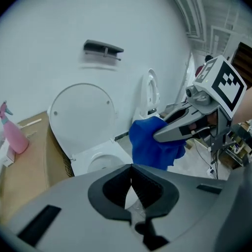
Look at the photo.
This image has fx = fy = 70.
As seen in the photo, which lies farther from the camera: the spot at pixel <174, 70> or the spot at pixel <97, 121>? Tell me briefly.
The more distant is the spot at pixel <174, 70>.
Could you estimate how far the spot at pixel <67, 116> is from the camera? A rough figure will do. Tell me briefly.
Looks like 34 centimeters.
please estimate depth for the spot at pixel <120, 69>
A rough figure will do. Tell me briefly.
The spot at pixel <120, 69> sits about 63 centimeters away.
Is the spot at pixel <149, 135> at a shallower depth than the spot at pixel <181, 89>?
Yes.
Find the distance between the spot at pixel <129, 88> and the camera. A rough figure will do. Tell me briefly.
The spot at pixel <129, 88> sits about 83 centimeters away.
